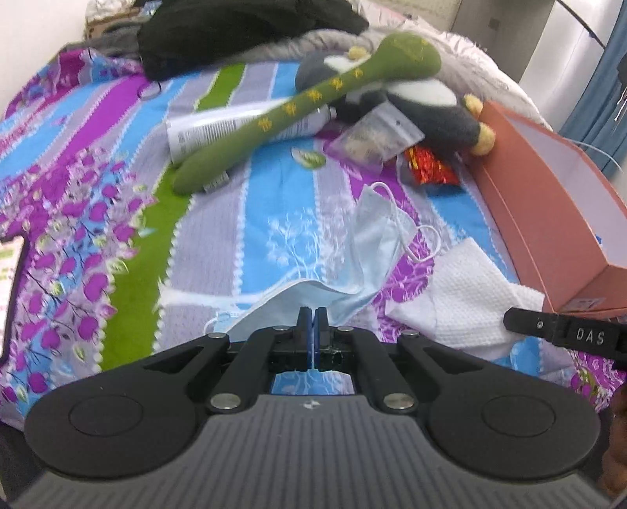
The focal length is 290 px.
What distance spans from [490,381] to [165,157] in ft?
1.237

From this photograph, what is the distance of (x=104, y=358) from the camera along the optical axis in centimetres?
16.9

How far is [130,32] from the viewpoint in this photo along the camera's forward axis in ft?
1.773

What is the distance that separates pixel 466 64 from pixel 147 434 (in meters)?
1.144

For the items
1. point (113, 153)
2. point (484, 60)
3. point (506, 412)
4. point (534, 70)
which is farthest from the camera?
point (534, 70)

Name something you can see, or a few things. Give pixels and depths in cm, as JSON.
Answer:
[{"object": "white tube", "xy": [204, 131], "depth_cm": 30.4}, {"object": "striped bedsheet", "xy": [274, 203], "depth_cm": 30.4}, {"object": "green plush stick", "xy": [314, 98], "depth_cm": 32.5}, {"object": "pale blue face mask", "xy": [365, 250], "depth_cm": 17.1}]

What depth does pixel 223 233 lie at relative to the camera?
26.2 cm

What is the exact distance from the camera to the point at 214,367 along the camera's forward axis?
81mm

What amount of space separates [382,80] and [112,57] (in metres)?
0.659

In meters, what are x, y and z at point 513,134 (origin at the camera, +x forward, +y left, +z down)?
(0.322, -0.283, -0.157)

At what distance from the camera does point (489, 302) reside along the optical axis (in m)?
0.208

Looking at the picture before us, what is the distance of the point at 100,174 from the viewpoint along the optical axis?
280mm

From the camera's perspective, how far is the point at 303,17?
0.487 metres

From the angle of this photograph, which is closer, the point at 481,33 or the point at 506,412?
the point at 506,412

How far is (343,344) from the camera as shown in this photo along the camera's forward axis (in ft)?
0.336

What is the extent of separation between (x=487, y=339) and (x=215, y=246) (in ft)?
0.807

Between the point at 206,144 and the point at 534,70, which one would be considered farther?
the point at 534,70

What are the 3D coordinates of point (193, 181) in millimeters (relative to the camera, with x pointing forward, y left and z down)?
(292, 129, -70)
